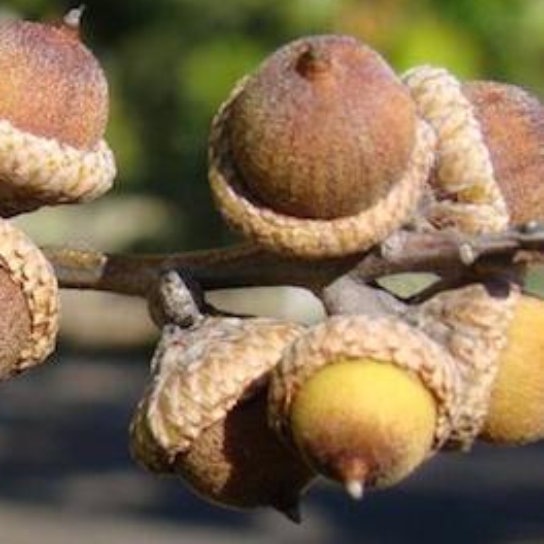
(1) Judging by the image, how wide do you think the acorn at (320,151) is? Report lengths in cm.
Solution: About 1.2 centimeters
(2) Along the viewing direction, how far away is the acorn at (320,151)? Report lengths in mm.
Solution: About 175 millimeters
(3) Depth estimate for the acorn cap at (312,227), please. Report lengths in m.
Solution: About 0.176 meters
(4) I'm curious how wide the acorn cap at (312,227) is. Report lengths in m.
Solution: About 0.011 meters
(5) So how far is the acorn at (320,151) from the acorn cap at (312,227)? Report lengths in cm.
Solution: About 0.5 centimeters
